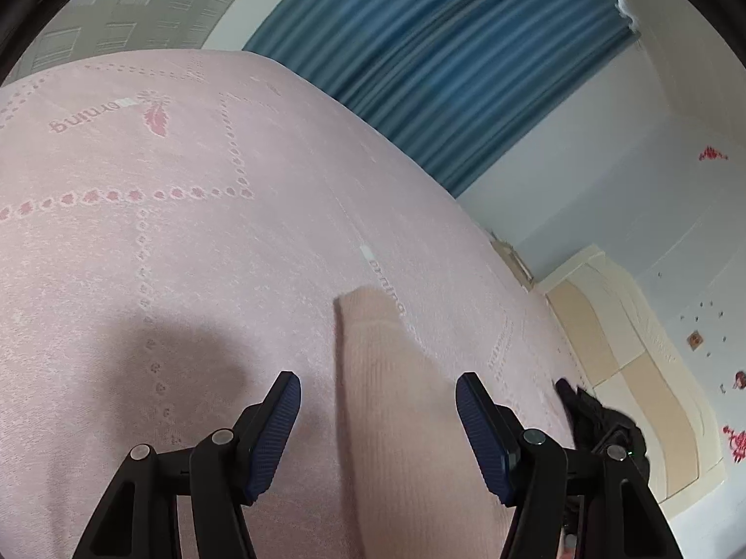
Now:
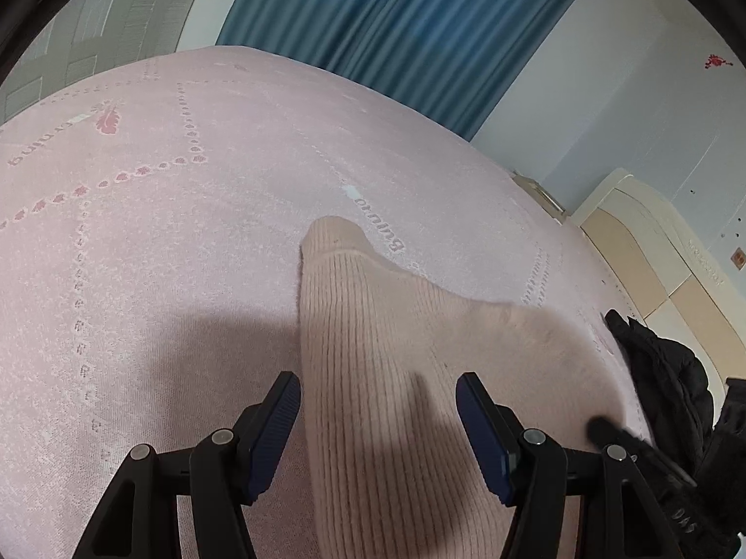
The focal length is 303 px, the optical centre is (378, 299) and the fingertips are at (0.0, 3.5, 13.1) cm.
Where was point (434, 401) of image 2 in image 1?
[431, 441]
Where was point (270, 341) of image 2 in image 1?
[314, 382]
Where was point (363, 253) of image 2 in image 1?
[390, 324]
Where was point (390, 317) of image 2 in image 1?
[410, 380]
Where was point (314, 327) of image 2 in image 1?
[356, 385]
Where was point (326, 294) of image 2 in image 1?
[368, 356]
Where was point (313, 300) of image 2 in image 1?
[355, 360]
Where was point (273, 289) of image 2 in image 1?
[317, 339]
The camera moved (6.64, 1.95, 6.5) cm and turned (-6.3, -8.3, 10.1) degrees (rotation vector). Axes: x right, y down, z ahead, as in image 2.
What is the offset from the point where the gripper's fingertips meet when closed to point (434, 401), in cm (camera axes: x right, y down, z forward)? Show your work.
Match in image 1: (431, 441)
Lens distortion: too large to triangulate
Estimated depth ~ 15.3 cm
Right of the camera ~ 3.0 cm
Down from the camera ~ 5.4 cm
Offset = (right, down, depth) - fingertips = (3.0, 5.4, 15.3) - (0.0, 3.5, 13.1) = (3.0, 1.9, 2.2) cm
Is that point where the fingertips would close? no
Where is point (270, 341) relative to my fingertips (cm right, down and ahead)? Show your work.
Match in image 1: (314, 382)
Lens distortion: small
Corrected for the turn = (314, 382) rotated by (6.3, 8.3, -10.1) degrees = (372, 352)
Parallax in x = 372 - 270 = 102 px
Pixels from centre = 372 - 378 = -6 px
Depth = (focal length * move right - pixels from centre * move ahead) / parallax = (303 * 6.64 - (-6) * 6.5) / 102 = (2011.92 - (-39)) / 102 = 2050.92 / 102 = 20.1 cm
Right of the camera ~ -7.6 cm
Down from the camera ~ 2.9 cm
Offset = (right, down, depth) - fingertips = (-7.6, 2.9, 20.1) - (0.0, 3.5, 13.1) = (-7.6, -0.6, 7.0) cm
Is that point where the fingertips would close? no
